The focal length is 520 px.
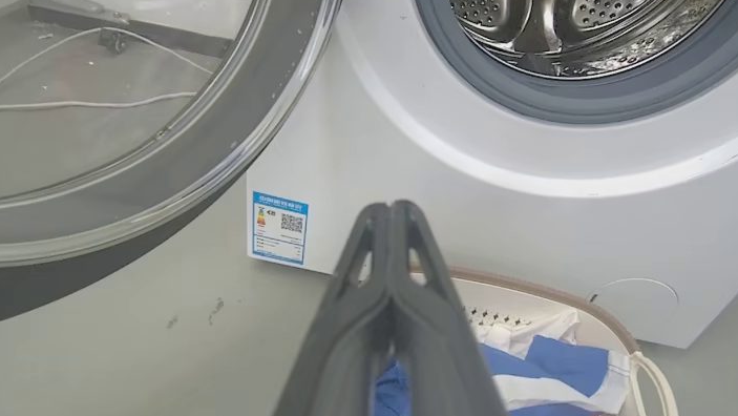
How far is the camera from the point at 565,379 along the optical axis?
0.52 m

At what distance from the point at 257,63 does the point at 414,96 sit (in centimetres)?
20.5

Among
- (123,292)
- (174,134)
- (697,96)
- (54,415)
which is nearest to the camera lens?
(174,134)

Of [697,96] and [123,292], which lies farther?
[123,292]

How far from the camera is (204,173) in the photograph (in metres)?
0.34

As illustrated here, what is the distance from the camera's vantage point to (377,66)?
0.51 metres

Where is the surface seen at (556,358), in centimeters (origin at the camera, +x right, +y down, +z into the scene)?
(19.4, 15.7, 52.6)

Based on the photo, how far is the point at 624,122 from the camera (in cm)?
49.5

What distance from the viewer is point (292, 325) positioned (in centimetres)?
66.0

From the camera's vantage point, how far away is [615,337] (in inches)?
20.77

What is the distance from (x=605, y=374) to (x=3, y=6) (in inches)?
22.36

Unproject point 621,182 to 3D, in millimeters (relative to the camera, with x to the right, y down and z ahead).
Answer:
(268, -27, 527)

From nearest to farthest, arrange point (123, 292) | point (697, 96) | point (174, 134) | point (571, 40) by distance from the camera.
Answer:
point (174, 134), point (697, 96), point (123, 292), point (571, 40)

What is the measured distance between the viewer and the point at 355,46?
494 mm

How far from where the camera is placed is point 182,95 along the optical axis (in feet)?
1.12

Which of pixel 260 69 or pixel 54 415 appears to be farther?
pixel 54 415

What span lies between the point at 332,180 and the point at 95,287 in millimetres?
338

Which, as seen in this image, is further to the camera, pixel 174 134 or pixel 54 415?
pixel 54 415

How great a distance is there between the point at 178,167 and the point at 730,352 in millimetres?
788

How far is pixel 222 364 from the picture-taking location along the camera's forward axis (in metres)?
0.61

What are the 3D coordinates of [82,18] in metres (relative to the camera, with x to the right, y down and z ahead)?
(-0.154, -0.102, 0.282)

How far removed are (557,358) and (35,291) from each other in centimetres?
45.9

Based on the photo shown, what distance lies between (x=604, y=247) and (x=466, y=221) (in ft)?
0.53
